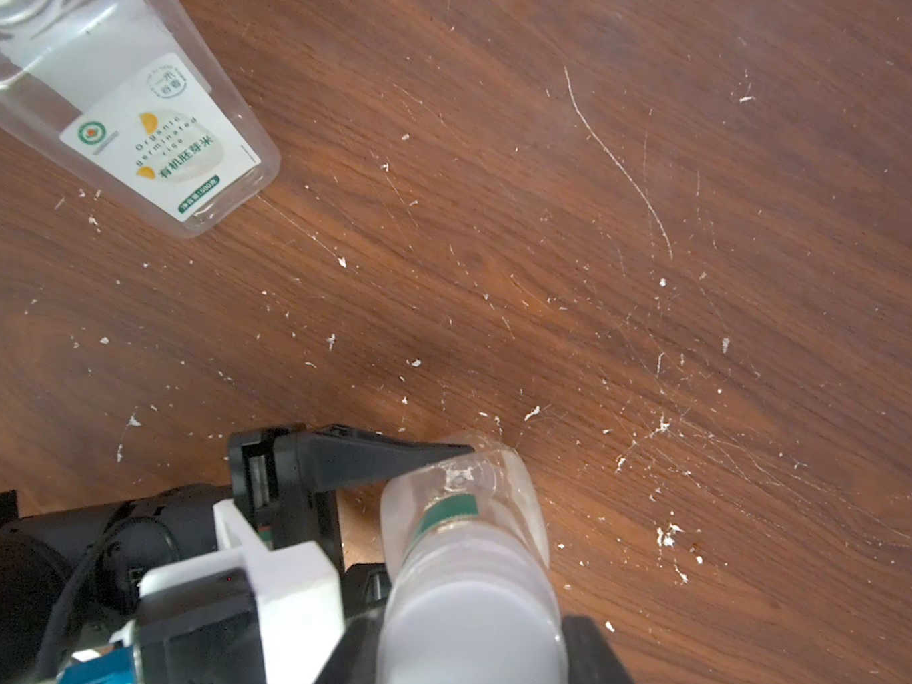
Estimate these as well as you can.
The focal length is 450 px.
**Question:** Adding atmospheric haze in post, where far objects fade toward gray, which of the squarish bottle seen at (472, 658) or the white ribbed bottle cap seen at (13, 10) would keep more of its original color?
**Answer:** The squarish bottle.

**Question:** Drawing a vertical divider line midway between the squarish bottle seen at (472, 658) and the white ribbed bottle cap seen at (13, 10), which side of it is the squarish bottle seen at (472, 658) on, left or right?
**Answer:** Right.

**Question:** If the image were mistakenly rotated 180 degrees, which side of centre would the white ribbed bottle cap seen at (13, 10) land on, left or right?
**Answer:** Right.

